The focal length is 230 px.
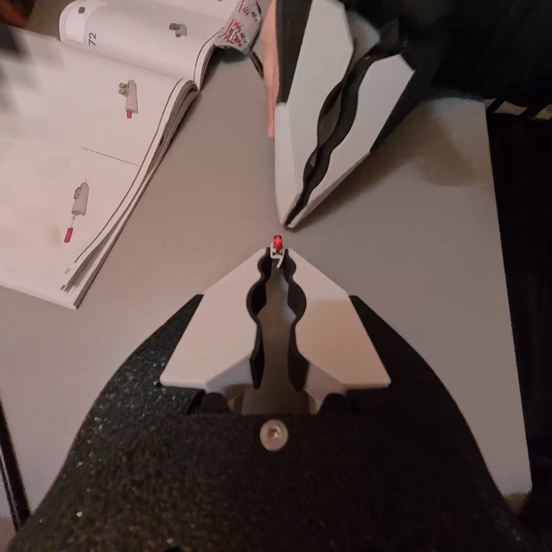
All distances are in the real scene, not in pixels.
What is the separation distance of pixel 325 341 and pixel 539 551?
164 millimetres

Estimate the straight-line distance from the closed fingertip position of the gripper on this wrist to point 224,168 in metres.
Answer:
0.084

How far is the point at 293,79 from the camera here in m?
0.110

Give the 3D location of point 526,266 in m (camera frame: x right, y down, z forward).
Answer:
(0.224, -0.009, 0.207)

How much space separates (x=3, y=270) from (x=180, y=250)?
0.108m

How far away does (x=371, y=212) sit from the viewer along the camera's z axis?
0.574 feet

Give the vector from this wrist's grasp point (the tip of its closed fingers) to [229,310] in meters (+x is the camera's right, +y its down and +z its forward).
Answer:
(-0.018, 0.027, -0.064)

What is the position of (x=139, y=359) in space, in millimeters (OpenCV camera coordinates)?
(-41, 25, 70)

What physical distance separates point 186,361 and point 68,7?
32.0 cm

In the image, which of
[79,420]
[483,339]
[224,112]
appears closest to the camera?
[79,420]

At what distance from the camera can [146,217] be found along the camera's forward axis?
16.5cm

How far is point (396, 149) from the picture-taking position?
19.3cm

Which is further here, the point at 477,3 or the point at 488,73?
the point at 488,73

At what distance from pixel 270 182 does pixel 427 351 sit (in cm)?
15.9

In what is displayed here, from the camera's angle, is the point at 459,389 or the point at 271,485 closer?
the point at 271,485

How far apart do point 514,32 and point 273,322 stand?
11.16 inches

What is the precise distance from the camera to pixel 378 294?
0.157 m

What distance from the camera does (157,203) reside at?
0.168m

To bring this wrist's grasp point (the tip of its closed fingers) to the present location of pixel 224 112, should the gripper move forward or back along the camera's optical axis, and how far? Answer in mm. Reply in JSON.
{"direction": "forward", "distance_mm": 43}

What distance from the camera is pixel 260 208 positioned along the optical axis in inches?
6.74

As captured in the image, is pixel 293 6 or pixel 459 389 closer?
pixel 293 6

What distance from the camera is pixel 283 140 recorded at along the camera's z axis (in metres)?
0.125

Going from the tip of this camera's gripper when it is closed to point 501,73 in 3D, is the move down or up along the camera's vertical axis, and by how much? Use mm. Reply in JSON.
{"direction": "up", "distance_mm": 160}

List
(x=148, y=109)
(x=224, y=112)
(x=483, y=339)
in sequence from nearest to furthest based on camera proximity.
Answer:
(x=483, y=339) → (x=148, y=109) → (x=224, y=112)

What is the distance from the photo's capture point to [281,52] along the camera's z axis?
0.105 meters

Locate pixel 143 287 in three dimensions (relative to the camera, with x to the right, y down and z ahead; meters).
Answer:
(-0.086, 0.007, 0.150)

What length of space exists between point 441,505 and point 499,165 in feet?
1.064
